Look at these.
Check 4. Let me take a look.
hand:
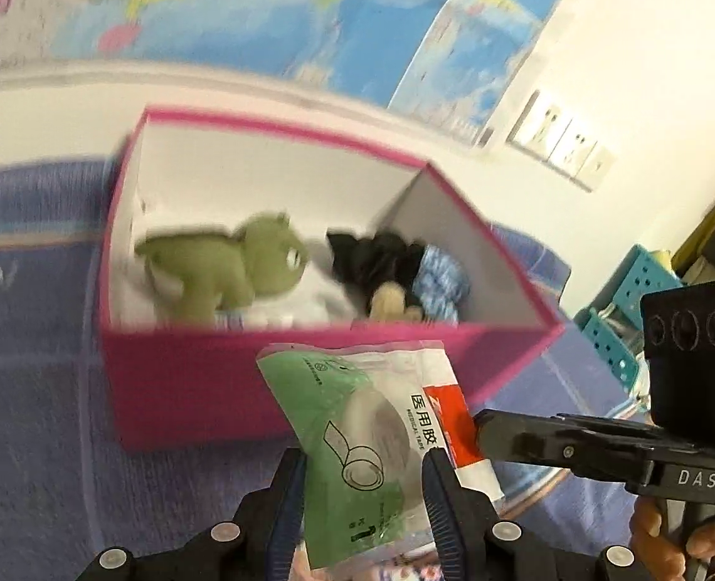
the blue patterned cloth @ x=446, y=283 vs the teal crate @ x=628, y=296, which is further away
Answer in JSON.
{"estimate": "teal crate"}

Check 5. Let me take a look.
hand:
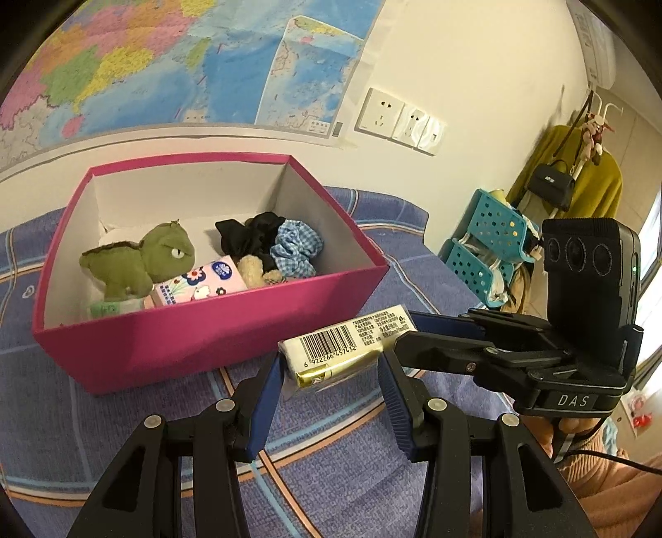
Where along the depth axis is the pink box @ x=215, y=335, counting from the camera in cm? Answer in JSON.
{"estimate_cm": 16.9}

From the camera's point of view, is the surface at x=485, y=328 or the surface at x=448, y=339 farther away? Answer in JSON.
{"estimate": "surface at x=485, y=328"}

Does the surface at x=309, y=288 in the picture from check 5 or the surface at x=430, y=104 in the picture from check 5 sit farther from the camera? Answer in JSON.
{"estimate": "surface at x=430, y=104 in the picture from check 5"}

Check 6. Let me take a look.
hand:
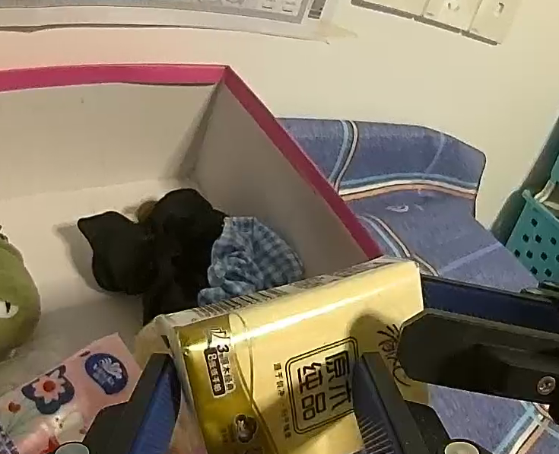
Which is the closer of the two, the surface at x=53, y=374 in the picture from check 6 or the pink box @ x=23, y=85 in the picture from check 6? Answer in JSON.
{"estimate": "surface at x=53, y=374 in the picture from check 6"}

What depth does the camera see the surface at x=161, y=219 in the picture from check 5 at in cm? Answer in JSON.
{"estimate_cm": 29.8}

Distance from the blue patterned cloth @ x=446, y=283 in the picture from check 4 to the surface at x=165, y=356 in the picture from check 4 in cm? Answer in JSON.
{"estimate_cm": 25.2}

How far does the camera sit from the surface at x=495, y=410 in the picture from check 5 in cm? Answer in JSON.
{"estimate_cm": 26.7}

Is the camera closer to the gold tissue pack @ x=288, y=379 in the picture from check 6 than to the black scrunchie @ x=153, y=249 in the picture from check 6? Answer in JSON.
{"estimate": true}

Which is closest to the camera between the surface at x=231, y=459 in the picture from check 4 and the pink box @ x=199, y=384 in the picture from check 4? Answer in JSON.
{"estimate": "pink box @ x=199, y=384 in the picture from check 4"}

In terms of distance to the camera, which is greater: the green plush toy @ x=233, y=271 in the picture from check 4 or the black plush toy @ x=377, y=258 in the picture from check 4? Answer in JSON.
{"estimate": "black plush toy"}

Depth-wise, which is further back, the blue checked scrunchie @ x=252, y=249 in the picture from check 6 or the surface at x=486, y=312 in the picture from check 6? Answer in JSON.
{"estimate": "blue checked scrunchie @ x=252, y=249 in the picture from check 6"}

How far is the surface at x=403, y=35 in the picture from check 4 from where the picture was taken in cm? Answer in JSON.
{"estimate_cm": 33.1}

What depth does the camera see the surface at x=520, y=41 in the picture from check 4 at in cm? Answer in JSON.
{"estimate_cm": 36.2}

